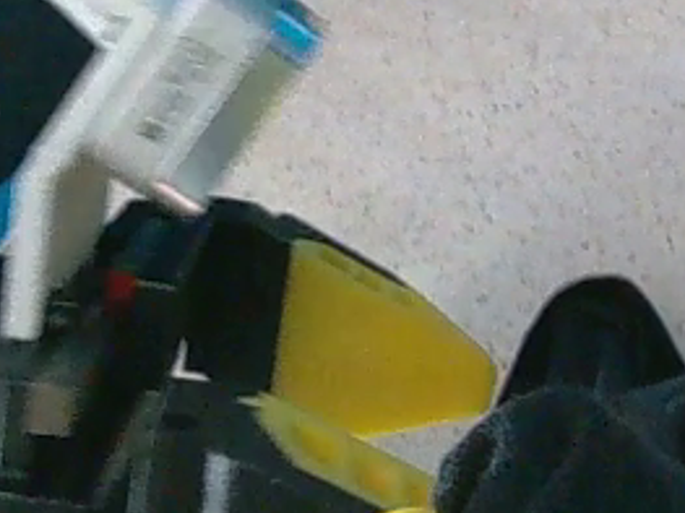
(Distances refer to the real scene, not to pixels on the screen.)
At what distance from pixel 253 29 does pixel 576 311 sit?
0.250 metres

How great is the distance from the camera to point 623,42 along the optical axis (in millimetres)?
480

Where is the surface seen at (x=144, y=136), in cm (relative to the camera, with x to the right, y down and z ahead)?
(-3.5, -2.1, 18.4)

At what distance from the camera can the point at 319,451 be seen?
171 mm

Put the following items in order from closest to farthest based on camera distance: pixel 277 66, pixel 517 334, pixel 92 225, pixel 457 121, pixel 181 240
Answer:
pixel 277 66, pixel 92 225, pixel 181 240, pixel 517 334, pixel 457 121

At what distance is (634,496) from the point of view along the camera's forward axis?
0.080 m

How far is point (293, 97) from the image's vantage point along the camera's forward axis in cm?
59.8

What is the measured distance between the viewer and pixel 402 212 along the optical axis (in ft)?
1.615

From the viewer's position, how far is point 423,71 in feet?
1.802

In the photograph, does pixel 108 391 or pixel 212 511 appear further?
pixel 108 391

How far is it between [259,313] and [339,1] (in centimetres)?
41.5

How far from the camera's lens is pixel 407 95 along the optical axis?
1.783 feet

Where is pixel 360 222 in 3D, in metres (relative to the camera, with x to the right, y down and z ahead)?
(0.010, -0.017, 0.504)

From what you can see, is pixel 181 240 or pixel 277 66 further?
pixel 181 240

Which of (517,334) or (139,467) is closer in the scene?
(139,467)

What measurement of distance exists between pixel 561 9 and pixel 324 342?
32.2cm

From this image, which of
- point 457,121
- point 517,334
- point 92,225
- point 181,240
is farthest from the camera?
point 457,121

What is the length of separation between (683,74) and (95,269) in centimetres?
32.6

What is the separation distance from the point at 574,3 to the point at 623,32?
42mm

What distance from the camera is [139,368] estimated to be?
0.207 metres

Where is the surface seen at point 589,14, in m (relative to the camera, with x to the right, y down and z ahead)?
(0.127, -0.124, 0.506)

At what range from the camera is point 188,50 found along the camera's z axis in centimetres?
17.8

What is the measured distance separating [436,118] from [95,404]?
0.352m
